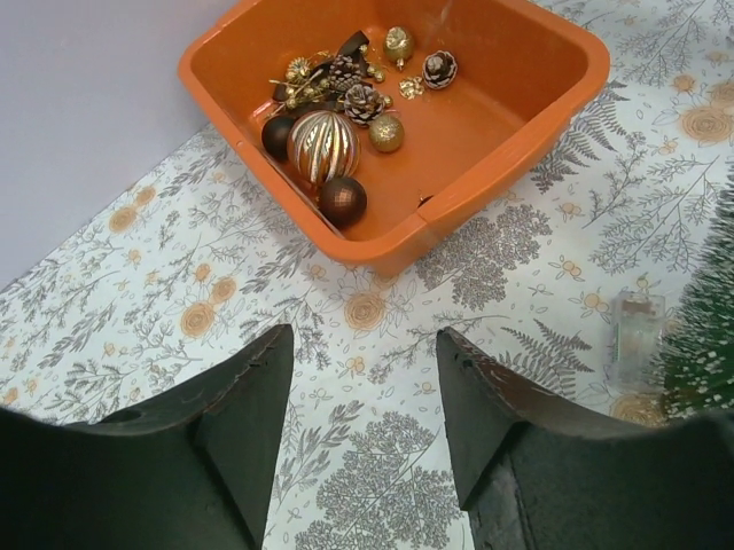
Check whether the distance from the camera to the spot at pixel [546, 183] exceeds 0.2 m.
yep
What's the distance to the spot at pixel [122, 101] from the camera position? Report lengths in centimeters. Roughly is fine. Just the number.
52
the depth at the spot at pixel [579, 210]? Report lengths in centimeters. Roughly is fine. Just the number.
41
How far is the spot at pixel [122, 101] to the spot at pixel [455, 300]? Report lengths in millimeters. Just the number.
446
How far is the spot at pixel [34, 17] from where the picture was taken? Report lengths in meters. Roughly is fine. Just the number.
0.42
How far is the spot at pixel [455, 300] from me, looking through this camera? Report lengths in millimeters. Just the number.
404
